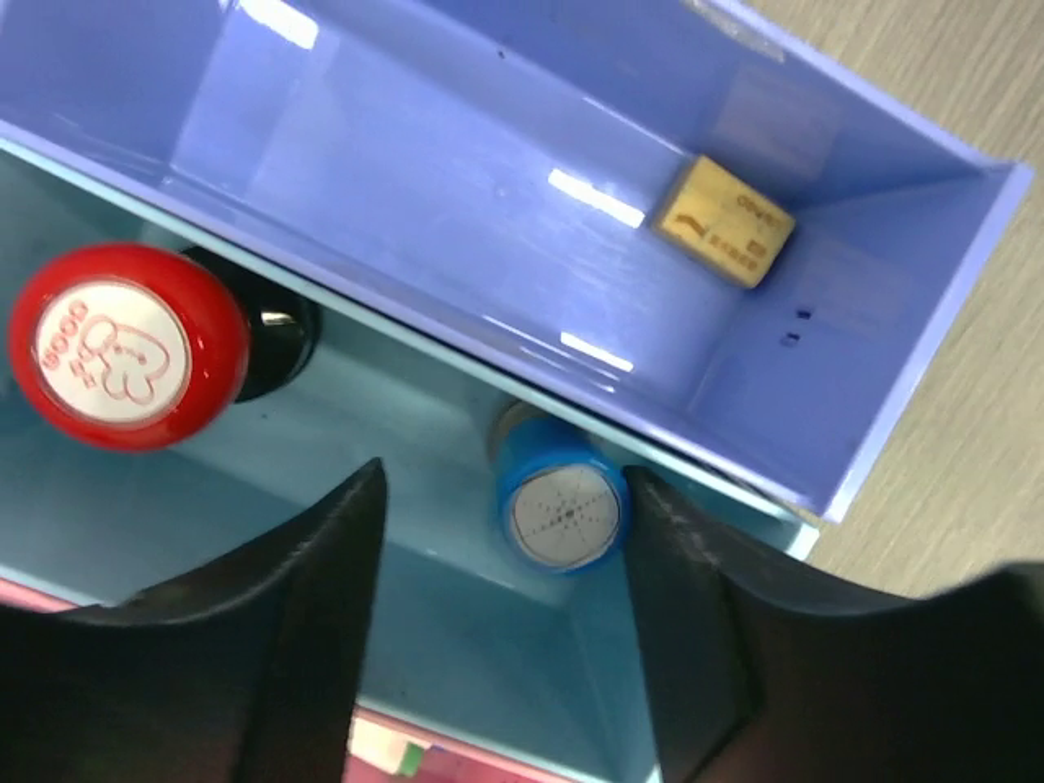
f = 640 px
farther from lens, the blue bin at (410,540) or the red-and-black cylinder at (132,346) = blue bin
the tiny orange block at (726,221) tip-to-tip length (millimeters) = 34
width (the tiny orange block at (726,221)) (millimeters) = 23
nearer item, the blue-grey cylinder at (558,511) vs the violet-blue bin at (491,181) = blue-grey cylinder
